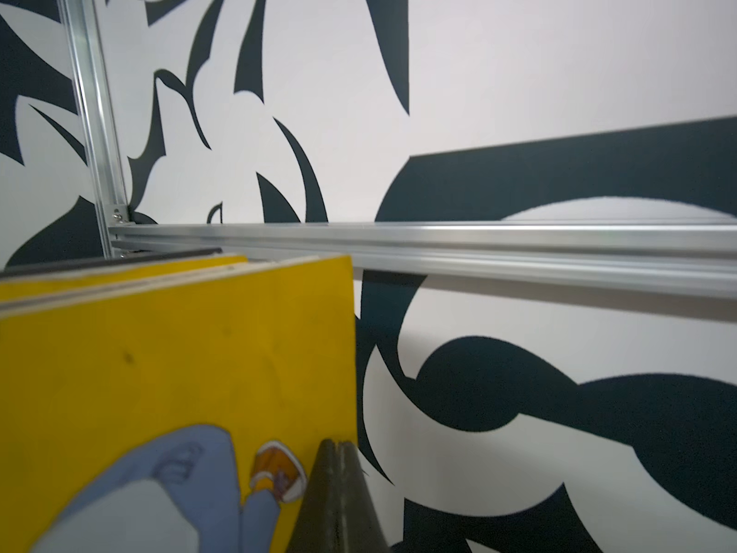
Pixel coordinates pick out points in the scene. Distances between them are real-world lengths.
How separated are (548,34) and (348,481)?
22.7 centimetres

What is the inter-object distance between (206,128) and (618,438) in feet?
1.44

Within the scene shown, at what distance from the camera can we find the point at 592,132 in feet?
0.60

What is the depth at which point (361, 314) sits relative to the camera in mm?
281

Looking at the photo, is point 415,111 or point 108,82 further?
point 108,82

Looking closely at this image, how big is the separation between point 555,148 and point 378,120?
4.67 inches

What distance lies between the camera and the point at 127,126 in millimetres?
414

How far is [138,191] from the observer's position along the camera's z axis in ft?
1.41

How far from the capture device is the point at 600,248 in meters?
0.16

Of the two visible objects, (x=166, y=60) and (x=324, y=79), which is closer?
(x=324, y=79)

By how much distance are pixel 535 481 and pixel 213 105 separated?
0.43m

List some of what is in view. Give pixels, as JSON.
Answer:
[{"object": "yellow book", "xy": [135, 373]}]

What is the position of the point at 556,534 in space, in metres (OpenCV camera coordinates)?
(0.134, 0.174, 0.234)

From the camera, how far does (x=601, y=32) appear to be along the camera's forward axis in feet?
0.56

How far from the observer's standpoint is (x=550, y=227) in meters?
0.17

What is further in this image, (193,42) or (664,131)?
(193,42)

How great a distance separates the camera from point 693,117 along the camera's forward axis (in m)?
0.16

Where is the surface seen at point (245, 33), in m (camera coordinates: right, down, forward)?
(-0.115, -0.212, 0.281)
